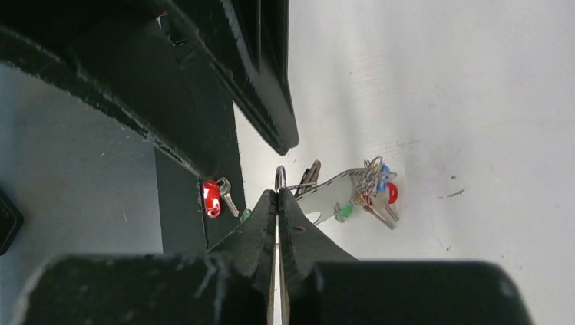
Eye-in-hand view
Question: How far is it from the surface at (120, 14) over to the surface at (26, 237)?
Answer: They're about 547 mm apart.

Question: Which one's further back, the surface at (435, 130) or the surface at (266, 21)?
Answer: The surface at (435, 130) lies farther out.

Question: Range to the surface at (474, 122)?
Answer: About 336 mm.

Question: Along the viewing direction, how far away is the surface at (389, 163)?
Answer: Maybe 358 mm.

Question: Of the surface at (29, 19) and the surface at (26, 237), which lies nearer to the camera?
Answer: The surface at (29, 19) is nearer the lens.

Question: Estimate how far from the lens the surface at (120, 14) is.
Answer: 132 mm.

